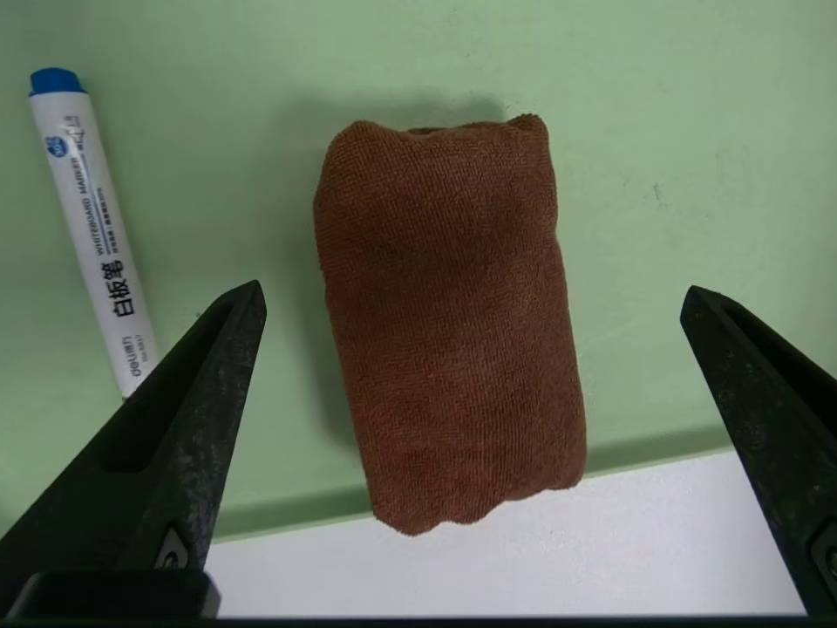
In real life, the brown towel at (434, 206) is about 125 mm long.
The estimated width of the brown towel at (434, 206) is 77 mm.
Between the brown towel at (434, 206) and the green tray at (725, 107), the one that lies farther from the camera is the green tray.
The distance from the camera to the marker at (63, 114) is 171 mm.
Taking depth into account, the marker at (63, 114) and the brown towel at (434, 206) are 118 mm apart.
